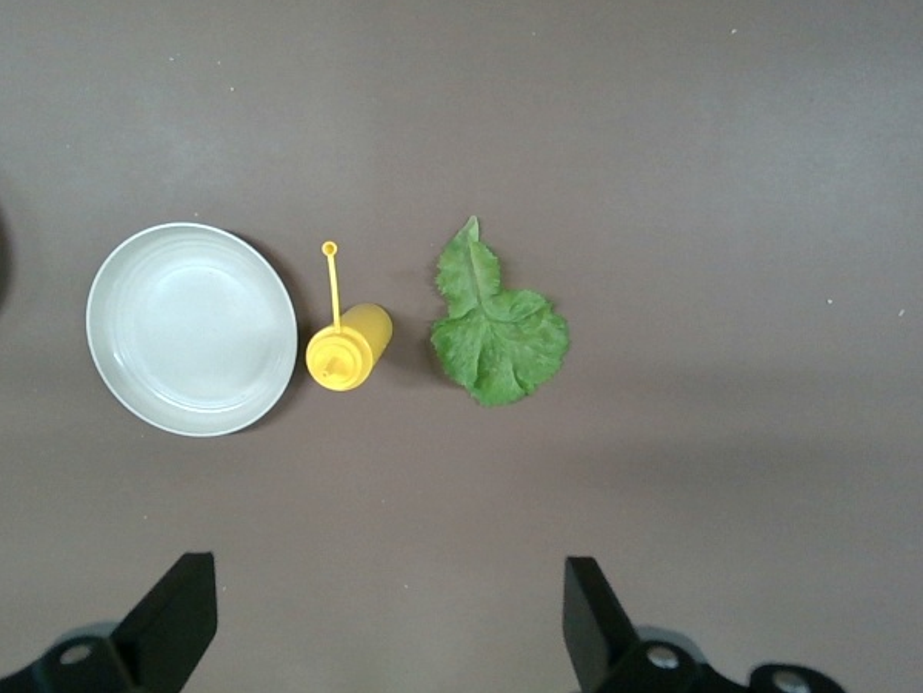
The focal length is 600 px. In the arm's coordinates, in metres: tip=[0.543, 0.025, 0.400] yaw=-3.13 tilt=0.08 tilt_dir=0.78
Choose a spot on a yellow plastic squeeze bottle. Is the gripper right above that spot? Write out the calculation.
Yellow plastic squeeze bottle: at (343, 354)
Going straight down, the gripper lands at: (442, 347)
Offset right in the picture ≈ -0.063 m
Offset up in the picture ≈ 0.018 m
Picture right, in the arm's axes = (cos(yaw), sin(yaw)) = (cos(-3.13), sin(-3.13)) = (-1.000, -0.012)
Picture up, in the arm's axes = (-sin(yaw), cos(yaw)) = (0.012, -1.000)
Move = offset right * picture right + offset up * picture up = -0.063 * (-1.000, -0.012) + 0.018 * (0.012, -1.000) = (0.063, -0.017) m
New position = tip + move = (0.543, 0.025) + (0.063, -0.017) = (0.606, 0.008) m
Length of the move = sqrt(0.063^2 + (-0.017)^2) = 0.065 m
Lined up (within 0.02 m)? 0.065 >= 0.02, so no
